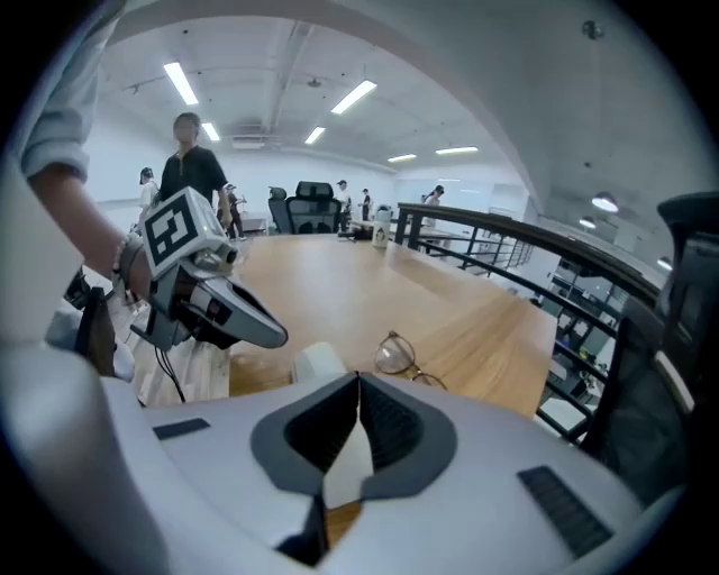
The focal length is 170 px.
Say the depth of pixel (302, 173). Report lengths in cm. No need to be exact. Approx. 463 centimetres.
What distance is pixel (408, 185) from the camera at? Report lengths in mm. Approx. 5615 millimetres.
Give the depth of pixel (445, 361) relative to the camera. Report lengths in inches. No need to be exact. Approx. 9 inches.
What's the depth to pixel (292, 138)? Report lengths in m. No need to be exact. Approx. 3.95 metres.
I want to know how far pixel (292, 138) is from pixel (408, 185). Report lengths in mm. Approx. 4276 millimetres.
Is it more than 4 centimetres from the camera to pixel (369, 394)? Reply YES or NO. YES.
